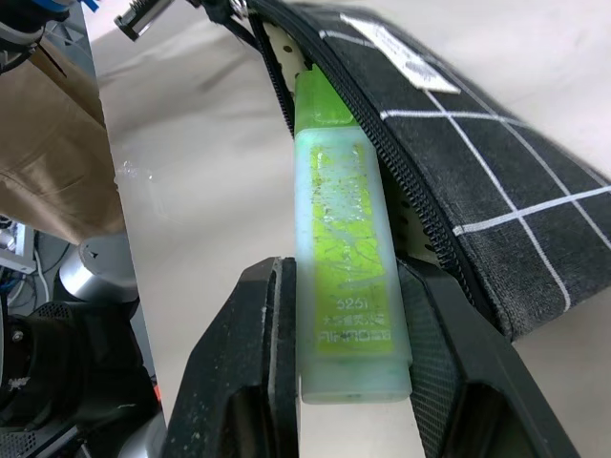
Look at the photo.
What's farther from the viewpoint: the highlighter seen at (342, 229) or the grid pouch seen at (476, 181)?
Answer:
the grid pouch
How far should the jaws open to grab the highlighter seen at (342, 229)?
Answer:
2.4 cm
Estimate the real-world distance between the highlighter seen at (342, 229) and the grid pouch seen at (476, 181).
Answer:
5.0 cm
